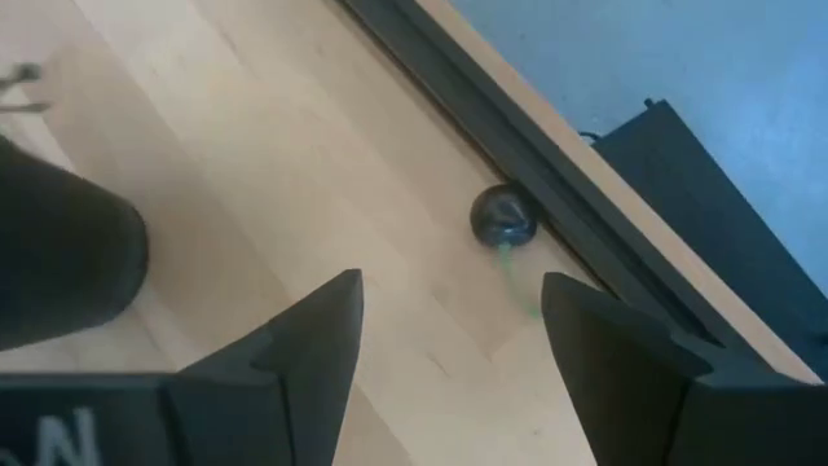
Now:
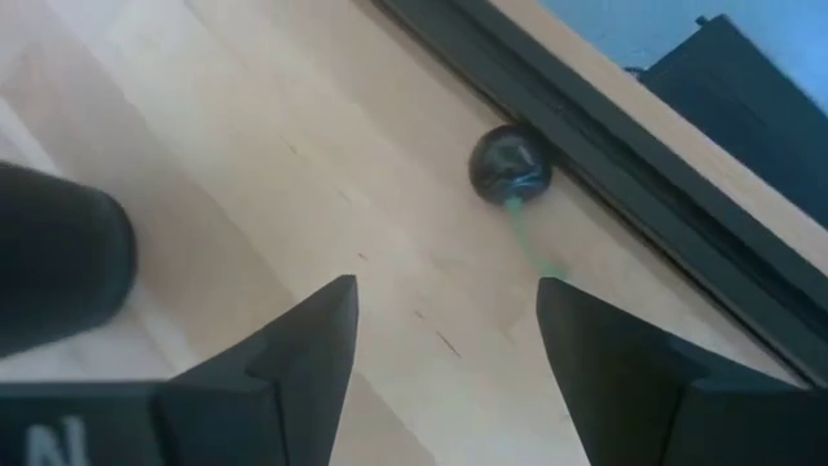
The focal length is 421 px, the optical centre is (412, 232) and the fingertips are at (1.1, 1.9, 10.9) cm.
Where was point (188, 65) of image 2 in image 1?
[220, 90]
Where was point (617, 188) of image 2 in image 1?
[587, 244]
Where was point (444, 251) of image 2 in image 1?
[439, 282]
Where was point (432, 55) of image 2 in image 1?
[444, 117]
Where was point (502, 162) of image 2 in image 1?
[499, 214]
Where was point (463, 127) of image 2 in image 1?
[466, 180]
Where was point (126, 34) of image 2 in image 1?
[162, 53]
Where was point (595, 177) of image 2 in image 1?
[571, 234]
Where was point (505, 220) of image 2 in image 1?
[496, 262]
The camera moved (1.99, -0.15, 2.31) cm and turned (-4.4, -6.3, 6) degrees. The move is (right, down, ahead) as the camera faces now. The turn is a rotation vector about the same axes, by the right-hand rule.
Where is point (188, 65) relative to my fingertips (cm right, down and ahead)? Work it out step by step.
In image 1: (220, 90)
Lens distortion: small
Without the rotation = (220, 90) rotated by (4.4, 6.3, -6) degrees = (254, 79)
Disparity in x = 254 - 188 = 66 px
Pixels from centre = 254 - 412 = -158 px
Depth = (focal length * move right - pixels from centre * move ahead) / disparity = (421 * 1.99 - (-158) * 2.31) / 66 = (837.79 - (-364.98)) / 66 = 1202.77 / 66 = 18.2 cm
Right of the camera = (x - centre x) * depth / focal length = (188 - 412) * 18.2 / 421 = -9.7 cm
Down from the camera = (y - centre y) * depth / focal length = (65 - 232) * 18.2 / 421 = -7.2 cm
From the fingertips = (right, down, depth) - fingertips = (-9.7, -7.2, 18.2) - (1.1, 1.9, 10.9) = (-10.8, -9.1, 7.3) cm
Between the fingers? no
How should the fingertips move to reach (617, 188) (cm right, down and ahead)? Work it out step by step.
In image 1: (587, 244)
Lens distortion: small
Without the rotation = (587, 244) rotated by (4.4, 6.3, -6) degrees = (643, 190)
Disparity in x = 643 - 617 = 26 px
Pixels from centre = 643 - 412 = 231 px
Depth = (focal length * move right - pixels from centre * move ahead) / disparity = (421 * 1.99 - 231 * 2.31) / 26 = (837.79 - 533.61) / 26 = 304.18 / 26 = 11.7 cm
Right of the camera = (x - centre x) * depth / focal length = (617 - 412) * 11.7 / 421 = 5.7 cm
Down from the camera = (y - centre y) * depth / focal length = (188 - 232) * 11.7 / 421 = -1.2 cm
From the fingertips = (right, down, depth) - fingertips = (5.7, -1.2, 11.7) - (1.1, 1.9, 10.9) = (4.6, -3.1, 0.8) cm
Between the fingers? no
